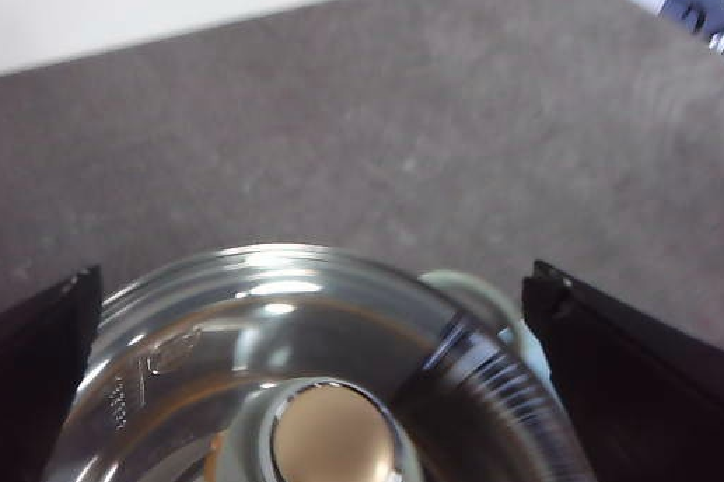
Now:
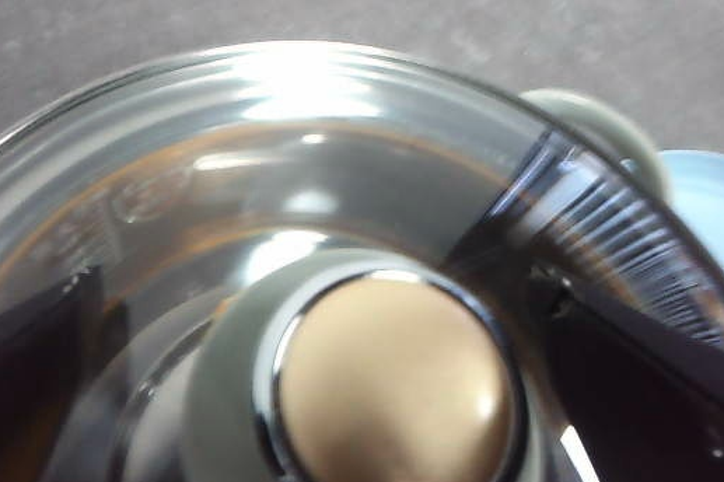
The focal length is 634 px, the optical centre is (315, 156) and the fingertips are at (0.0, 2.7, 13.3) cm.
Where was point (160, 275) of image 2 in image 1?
[168, 419]
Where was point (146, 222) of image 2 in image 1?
[165, 374]
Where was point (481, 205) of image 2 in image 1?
[414, 362]
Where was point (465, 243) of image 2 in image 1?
[403, 390]
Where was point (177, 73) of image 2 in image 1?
[196, 269]
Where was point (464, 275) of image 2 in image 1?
[404, 415]
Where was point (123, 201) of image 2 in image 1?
[154, 357]
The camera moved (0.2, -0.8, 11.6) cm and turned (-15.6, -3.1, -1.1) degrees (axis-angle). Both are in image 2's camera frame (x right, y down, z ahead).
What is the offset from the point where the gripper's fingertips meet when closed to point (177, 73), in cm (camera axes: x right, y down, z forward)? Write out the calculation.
Same point in image 1: (196, 269)
Lens distortion: small
With the camera's turn undone = (196, 269) rotated by (15.6, 3.1, 1.1) degrees = (232, 93)
Parallax in x = 232 - 177 = 55 px
Pixels from centre = 232 - 315 = -83 px
Depth = (focal length * move right - pixels from centre * move ahead) / parallax = (634 * 0.2 - (-83) * 11.6) / 55 = (126.8 - (-962.8)) / 55 = 1089.6 / 55 = 19.8 cm
Right of the camera = (x - centre x) * depth / focal length = (177 - 315) * 19.8 / 634 = -4.3 cm
Down from the camera = (y - centre y) * depth / focal length = (73 - 156) * 19.8 / 634 = -2.6 cm
Offset = (right, down, depth) - fingertips = (-4.3, -2.6, 19.8) - (0.0, 2.7, 13.3) = (-4.3, -5.3, 6.5) cm
If I closed now, would that point be between the fingertips? no
